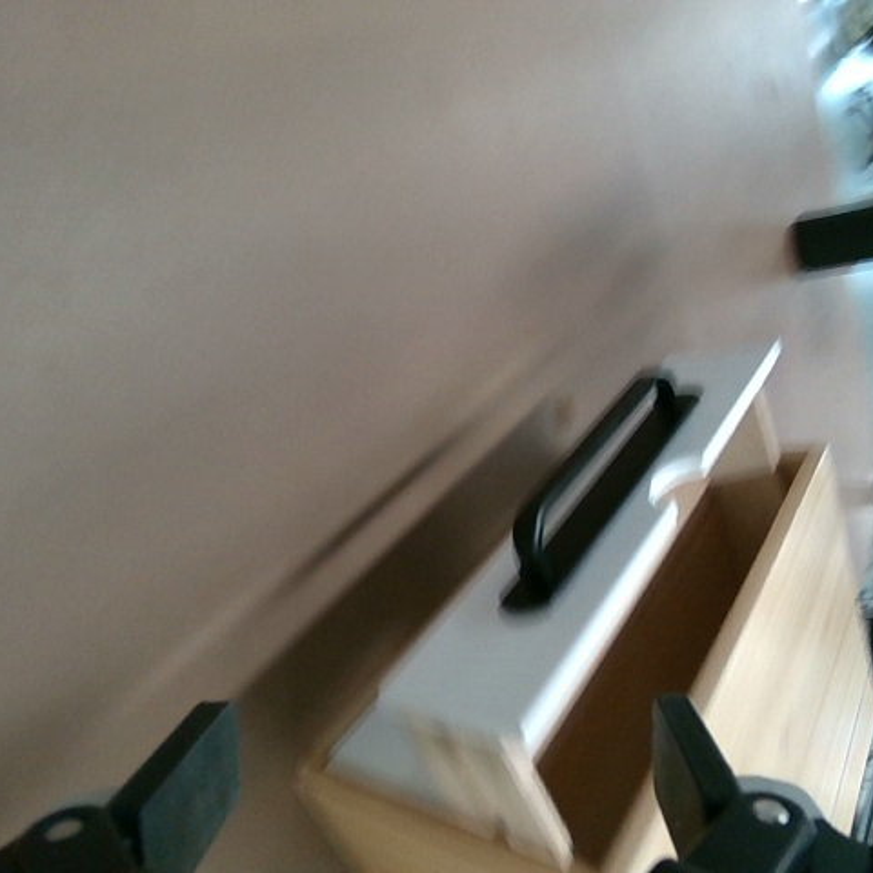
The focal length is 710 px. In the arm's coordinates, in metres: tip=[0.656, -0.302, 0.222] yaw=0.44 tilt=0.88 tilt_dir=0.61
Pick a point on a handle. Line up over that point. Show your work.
Handle: pixel (550, 562)
Spot straight below the gripper: (74, 604)
Gap right in the picture ≈ 0.145 m
Gap up in the picture ≈ 0.015 m
Picture right, in the arm's axes = (cos(yaw), sin(yaw)) = (cos(0.44), sin(0.44)) = (0.905, 0.426)
Picture up, in the arm's axes = (-sin(yaw), cos(yaw)) = (-0.426, 0.905)
Move = gap right · picture right + gap up · picture up = 0.145 · (0.905, 0.426) + 0.015 · (-0.426, 0.905) = (0.125, 0.075) m
Goal = tip + move = (0.656, -0.302) + (0.125, 0.075) = (0.781, -0.227) m
Distance to move = √(0.125² + 0.075²) = 0.146 m
Lined up before the move (within 0.02 m)? 0.146 ≥ 0.02, so no
